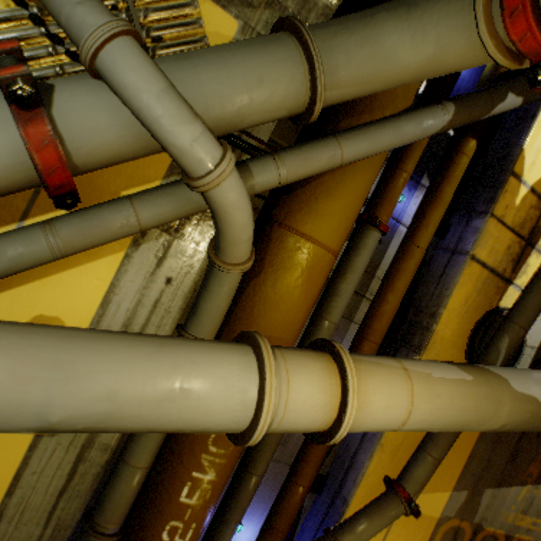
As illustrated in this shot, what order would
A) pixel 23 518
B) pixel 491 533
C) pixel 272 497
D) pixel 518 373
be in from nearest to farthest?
pixel 23 518, pixel 518 373, pixel 272 497, pixel 491 533

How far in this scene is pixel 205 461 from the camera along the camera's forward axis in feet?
11.5

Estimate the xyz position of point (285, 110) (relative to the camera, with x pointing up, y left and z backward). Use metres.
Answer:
(0.99, -0.09, -2.83)

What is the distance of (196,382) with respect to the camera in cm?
232

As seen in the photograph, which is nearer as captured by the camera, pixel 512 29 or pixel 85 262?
pixel 512 29

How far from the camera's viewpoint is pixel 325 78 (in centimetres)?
279

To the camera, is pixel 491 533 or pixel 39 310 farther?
pixel 491 533

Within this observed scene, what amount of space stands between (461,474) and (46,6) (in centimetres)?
561

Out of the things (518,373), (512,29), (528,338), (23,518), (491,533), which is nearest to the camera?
(512,29)

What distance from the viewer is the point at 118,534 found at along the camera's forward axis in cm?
334

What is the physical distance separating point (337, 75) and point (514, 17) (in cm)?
99

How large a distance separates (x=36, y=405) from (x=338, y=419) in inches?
62.2

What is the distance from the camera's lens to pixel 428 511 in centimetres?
503

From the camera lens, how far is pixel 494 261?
471 centimetres

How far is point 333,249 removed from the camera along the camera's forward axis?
3622mm

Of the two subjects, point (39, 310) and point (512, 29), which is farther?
point (39, 310)

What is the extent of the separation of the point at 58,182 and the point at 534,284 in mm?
4285

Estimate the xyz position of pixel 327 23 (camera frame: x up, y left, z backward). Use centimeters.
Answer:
(152, -35, -282)

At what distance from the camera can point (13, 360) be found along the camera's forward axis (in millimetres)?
1994

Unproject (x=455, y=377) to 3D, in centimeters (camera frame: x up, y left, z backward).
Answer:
(-74, -128, -318)

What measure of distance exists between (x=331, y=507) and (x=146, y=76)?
170 inches

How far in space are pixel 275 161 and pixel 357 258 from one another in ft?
4.44

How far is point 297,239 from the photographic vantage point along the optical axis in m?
3.50
